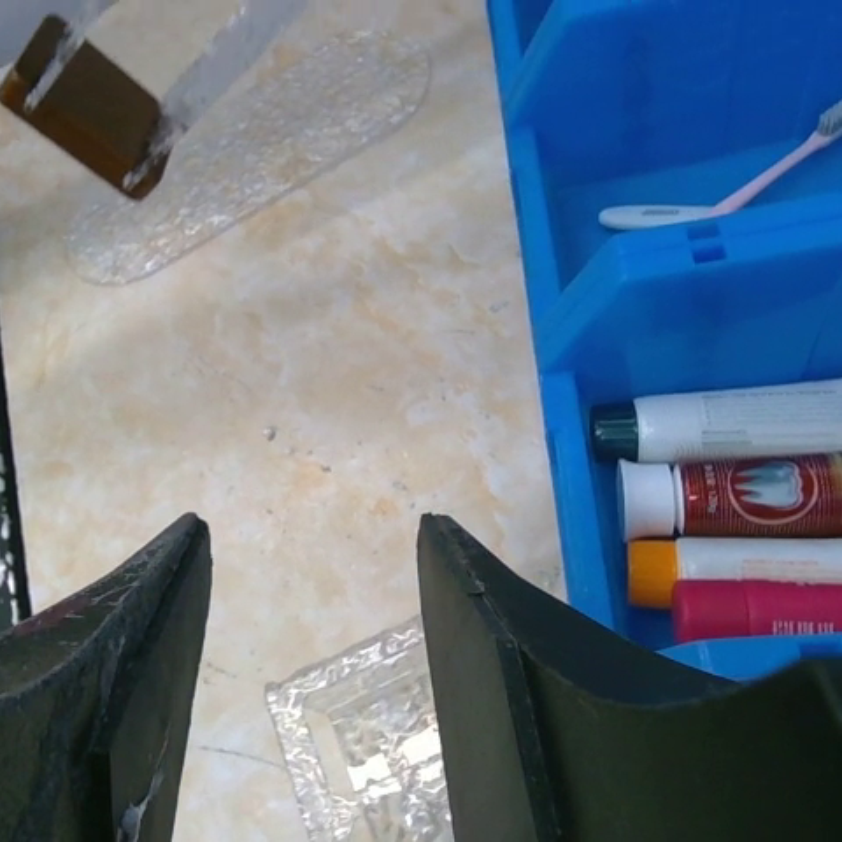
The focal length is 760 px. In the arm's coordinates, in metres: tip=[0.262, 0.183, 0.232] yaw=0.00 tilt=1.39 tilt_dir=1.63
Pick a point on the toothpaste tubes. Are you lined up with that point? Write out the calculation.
Toothpaste tubes: pixel (821, 509)
Spot straight below the gripper: (465, 710)
Error right in the image ≈ 0.149 m
Error up in the image ≈ 0.062 m
Image right, in the arm's axes = (cos(yaw), sin(yaw)) = (cos(0.00), sin(0.00)) = (1.000, 0.000)
Image up, in the arm's axes = (-sin(yaw), cos(yaw)) = (0.000, 1.000)
Move = error right · image right + error up · image up = 0.149 · (1.000, 0.000) + 0.062 · (0.000, 1.000) = (0.149, 0.062) m
Goal = tip + move = (0.262, 0.183) + (0.149, 0.062) = (0.411, 0.245) m
Distance to move = √(0.149² + 0.062²) = 0.161 m
Lined up (within 0.02 m)? 0.161 ≥ 0.02, so no
